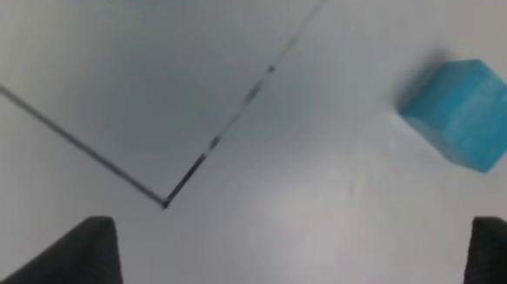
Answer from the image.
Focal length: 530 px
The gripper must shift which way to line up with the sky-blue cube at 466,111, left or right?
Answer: right
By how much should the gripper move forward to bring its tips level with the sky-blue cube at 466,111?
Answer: 13.4 centimetres
